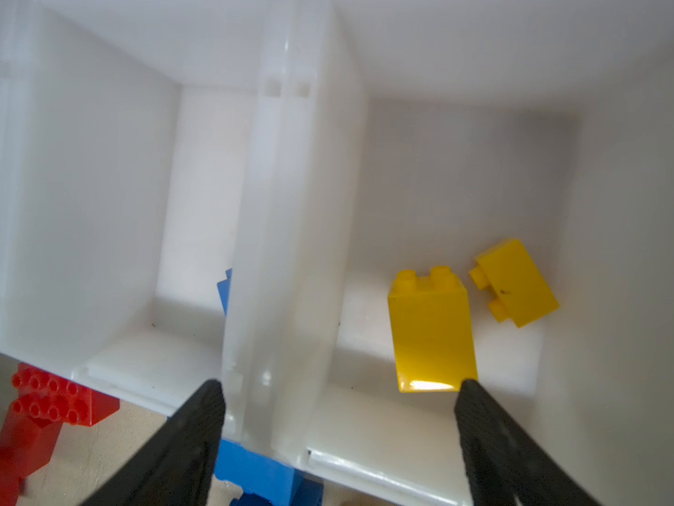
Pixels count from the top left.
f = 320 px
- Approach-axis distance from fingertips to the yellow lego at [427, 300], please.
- Roughly 4.0 centimeters.
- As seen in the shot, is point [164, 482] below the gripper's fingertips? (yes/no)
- Yes.
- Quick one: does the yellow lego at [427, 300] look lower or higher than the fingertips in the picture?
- Higher.
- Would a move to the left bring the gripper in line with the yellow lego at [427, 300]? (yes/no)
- No.
